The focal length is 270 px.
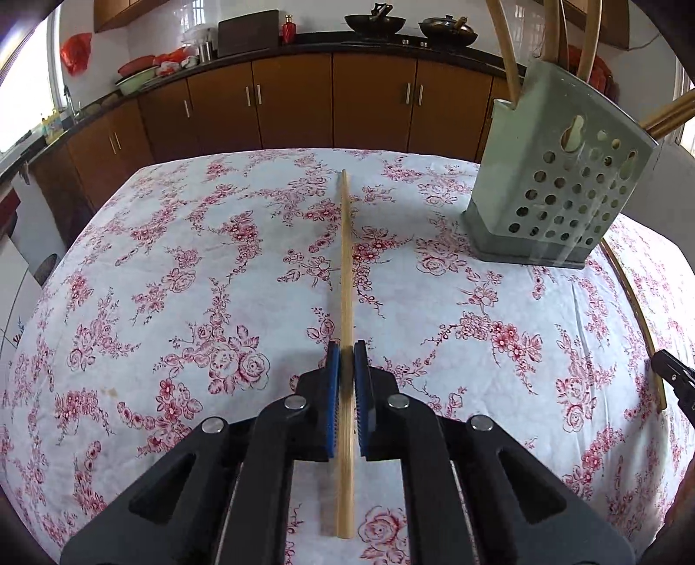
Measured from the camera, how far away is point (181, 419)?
0.104 meters

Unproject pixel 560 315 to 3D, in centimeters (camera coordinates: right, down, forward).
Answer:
(15.3, 2.4, 14.6)

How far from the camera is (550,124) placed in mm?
92

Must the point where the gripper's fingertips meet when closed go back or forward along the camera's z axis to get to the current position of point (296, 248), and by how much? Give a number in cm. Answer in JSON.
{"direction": "forward", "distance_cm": 5.0}

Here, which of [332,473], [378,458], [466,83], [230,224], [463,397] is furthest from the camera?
[466,83]

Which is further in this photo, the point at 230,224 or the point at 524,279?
the point at 230,224

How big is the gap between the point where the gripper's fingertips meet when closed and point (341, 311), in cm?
2.5

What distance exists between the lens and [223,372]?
4.83 inches

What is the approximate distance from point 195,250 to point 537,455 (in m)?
0.259

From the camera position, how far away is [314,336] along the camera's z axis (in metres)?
0.139

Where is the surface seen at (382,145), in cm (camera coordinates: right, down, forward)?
(18.4, -69.8, 123.4)

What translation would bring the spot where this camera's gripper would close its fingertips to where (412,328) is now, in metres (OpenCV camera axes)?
(0.036, -0.010, 0.012)

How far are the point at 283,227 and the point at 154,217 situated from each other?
144mm

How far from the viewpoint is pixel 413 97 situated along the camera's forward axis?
3.316ft

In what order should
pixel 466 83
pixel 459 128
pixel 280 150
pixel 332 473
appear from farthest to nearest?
pixel 459 128
pixel 466 83
pixel 280 150
pixel 332 473

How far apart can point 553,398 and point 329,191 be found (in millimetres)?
228

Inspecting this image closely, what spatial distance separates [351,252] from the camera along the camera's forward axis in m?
0.177

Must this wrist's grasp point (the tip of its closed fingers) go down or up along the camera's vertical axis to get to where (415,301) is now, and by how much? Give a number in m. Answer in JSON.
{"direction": "up", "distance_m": 0.023}

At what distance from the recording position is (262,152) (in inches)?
11.03

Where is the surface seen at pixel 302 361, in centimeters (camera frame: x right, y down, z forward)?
(-2.2, 4.0, 12.9)

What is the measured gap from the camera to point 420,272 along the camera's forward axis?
0.169 m

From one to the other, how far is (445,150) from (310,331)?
1.395 meters

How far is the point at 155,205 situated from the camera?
0.729ft

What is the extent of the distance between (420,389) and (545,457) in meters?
0.087

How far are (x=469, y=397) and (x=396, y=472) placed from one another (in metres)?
0.052

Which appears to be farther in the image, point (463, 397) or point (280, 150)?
point (280, 150)

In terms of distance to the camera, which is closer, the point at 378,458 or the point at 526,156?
the point at 378,458
